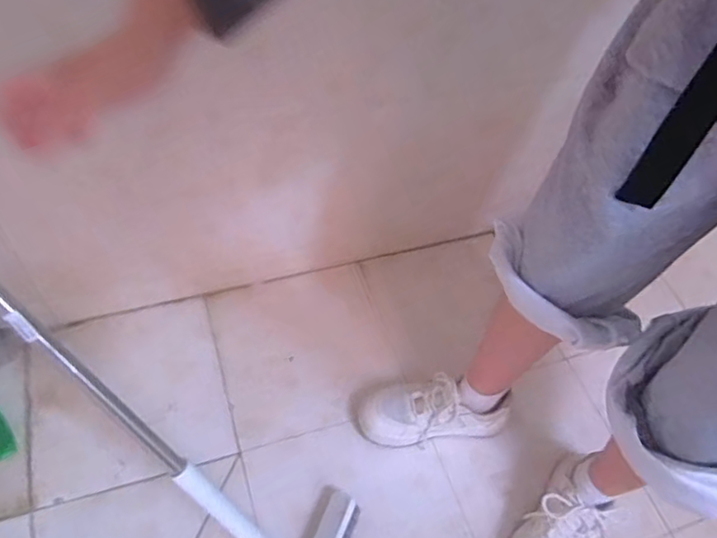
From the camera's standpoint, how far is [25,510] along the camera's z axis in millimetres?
744

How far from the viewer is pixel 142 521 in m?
0.77

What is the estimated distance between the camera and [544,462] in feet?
3.04

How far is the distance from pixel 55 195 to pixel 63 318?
0.30 meters

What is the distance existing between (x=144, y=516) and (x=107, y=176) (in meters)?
0.48

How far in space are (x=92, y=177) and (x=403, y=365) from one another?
56.5 cm

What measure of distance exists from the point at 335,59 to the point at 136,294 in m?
0.51

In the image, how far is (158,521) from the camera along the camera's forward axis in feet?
2.53

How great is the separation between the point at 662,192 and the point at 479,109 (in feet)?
1.32

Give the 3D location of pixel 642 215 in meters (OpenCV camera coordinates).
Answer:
(0.259, -0.049, 0.524)

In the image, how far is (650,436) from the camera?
65.0 cm

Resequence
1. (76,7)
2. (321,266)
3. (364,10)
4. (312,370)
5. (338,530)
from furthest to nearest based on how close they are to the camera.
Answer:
(321,266) > (312,370) > (338,530) > (364,10) > (76,7)

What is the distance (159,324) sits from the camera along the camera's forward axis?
92.7 centimetres

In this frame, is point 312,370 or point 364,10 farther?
point 312,370

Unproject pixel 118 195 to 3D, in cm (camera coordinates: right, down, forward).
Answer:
(-31.8, -9.8, 70.8)

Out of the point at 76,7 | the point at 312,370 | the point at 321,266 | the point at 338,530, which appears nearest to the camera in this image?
the point at 76,7

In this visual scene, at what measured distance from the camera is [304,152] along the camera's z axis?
78.2 centimetres

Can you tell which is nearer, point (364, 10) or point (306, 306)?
point (364, 10)

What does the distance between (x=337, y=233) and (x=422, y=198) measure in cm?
16.4

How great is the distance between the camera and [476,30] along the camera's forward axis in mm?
712

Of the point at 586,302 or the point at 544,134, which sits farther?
the point at 544,134

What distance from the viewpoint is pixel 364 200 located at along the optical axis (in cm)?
93.1

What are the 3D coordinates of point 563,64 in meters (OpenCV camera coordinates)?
(0.299, -0.299, 0.829)
